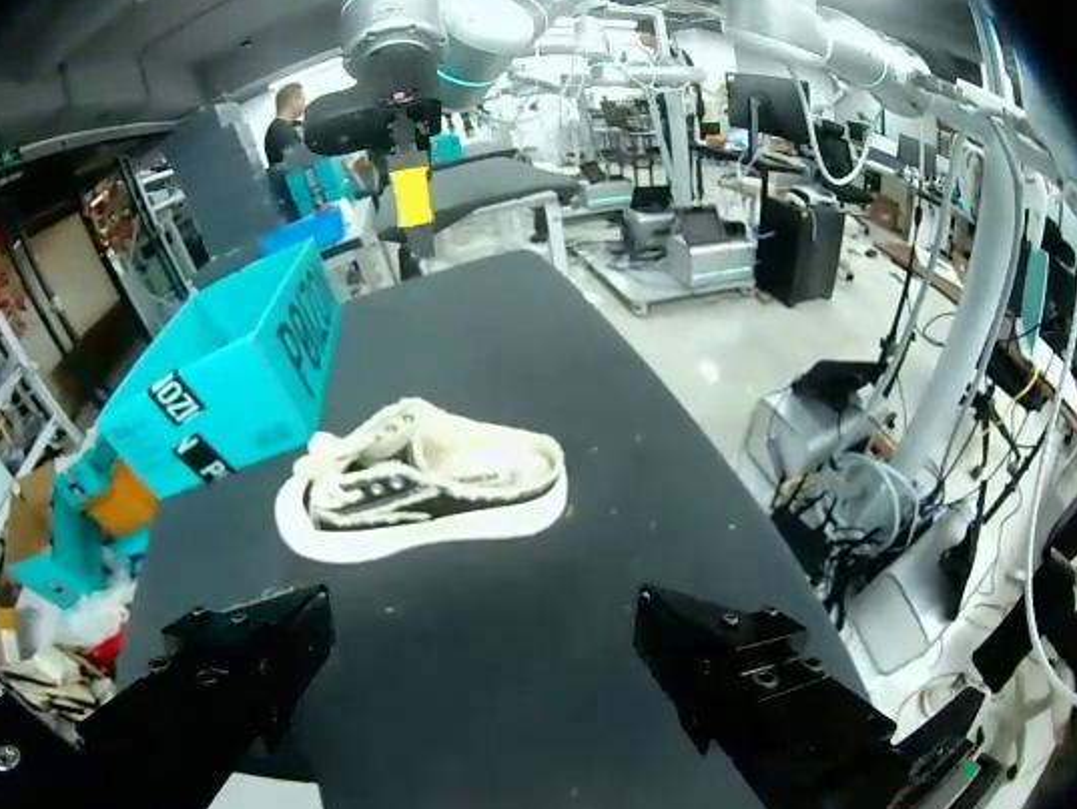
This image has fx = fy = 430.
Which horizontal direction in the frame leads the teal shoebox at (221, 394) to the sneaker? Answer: right
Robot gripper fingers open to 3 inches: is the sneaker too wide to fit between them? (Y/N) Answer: Y
